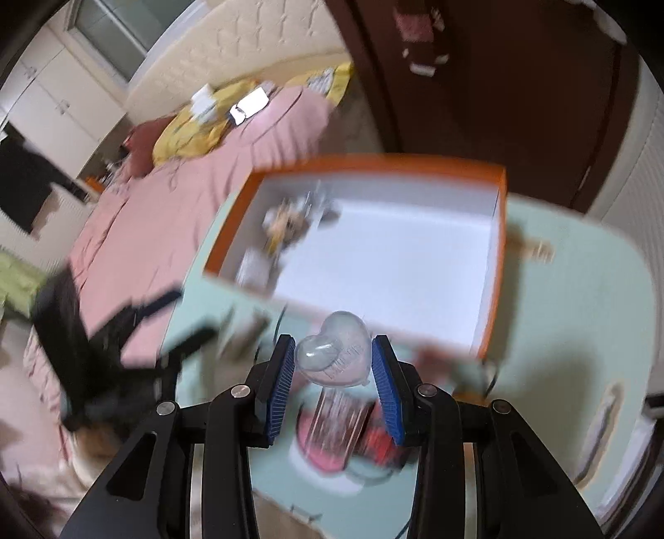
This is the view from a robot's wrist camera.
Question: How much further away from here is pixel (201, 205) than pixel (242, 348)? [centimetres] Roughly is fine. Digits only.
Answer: 34

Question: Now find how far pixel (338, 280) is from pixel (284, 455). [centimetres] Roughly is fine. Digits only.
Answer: 17

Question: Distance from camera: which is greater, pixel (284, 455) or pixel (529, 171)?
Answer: pixel (529, 171)

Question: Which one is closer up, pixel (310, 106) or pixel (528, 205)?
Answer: pixel (528, 205)

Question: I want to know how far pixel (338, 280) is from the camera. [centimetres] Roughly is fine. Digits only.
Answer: 24

